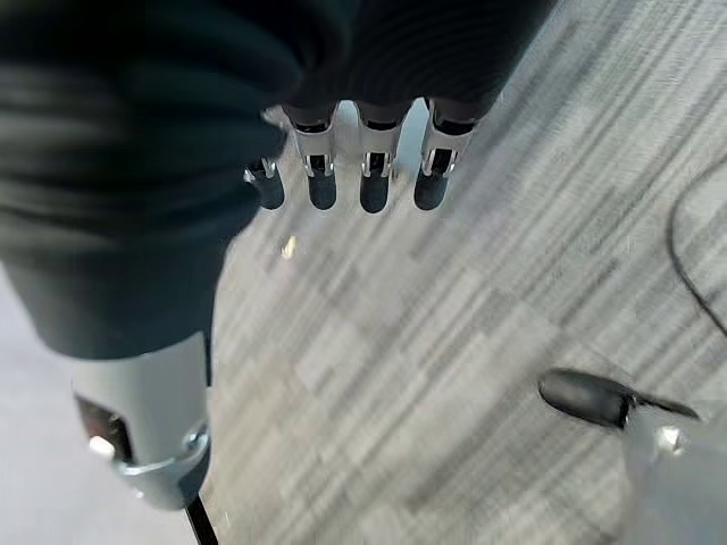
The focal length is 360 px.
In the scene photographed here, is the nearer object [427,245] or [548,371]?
[548,371]

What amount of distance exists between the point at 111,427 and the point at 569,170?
683 mm

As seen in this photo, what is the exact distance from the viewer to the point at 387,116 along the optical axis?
0.408ft

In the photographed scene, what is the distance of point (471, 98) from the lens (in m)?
0.088

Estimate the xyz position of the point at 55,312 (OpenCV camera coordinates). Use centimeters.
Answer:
(-4.3, 0.4, 5.3)

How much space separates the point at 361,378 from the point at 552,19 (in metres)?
0.730

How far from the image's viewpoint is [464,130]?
128mm

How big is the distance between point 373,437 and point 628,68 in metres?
0.759

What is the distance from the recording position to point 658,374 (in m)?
0.501

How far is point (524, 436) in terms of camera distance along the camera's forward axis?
58.5 centimetres

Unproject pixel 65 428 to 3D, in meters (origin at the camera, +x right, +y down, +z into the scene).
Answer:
(-0.784, 0.395, 1.014)

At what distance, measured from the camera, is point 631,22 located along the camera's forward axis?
547 mm

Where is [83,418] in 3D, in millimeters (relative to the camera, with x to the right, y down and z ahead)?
(-48, 24, 66)

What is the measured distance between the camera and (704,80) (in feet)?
1.623

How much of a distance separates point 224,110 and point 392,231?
27.98 inches

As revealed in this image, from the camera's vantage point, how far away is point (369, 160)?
0.165m

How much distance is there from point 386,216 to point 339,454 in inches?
20.38

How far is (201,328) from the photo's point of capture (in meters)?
0.067

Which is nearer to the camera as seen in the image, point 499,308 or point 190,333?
point 190,333

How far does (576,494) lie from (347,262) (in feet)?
1.862

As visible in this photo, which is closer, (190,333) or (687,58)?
(190,333)
